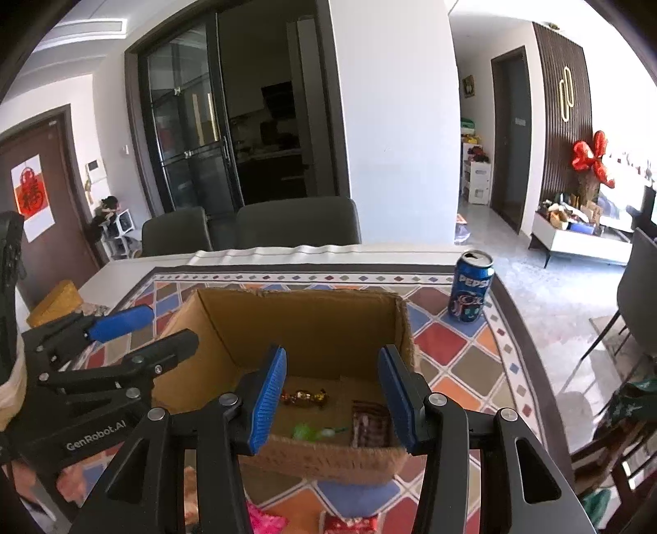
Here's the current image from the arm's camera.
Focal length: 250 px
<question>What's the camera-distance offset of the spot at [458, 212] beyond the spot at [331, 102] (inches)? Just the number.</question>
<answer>67.7</answer>
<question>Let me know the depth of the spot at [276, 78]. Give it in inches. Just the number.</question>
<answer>96.7</answer>
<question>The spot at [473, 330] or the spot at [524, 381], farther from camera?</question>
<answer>spot at [473, 330]</answer>
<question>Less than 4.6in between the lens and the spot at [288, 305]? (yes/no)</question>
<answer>no</answer>
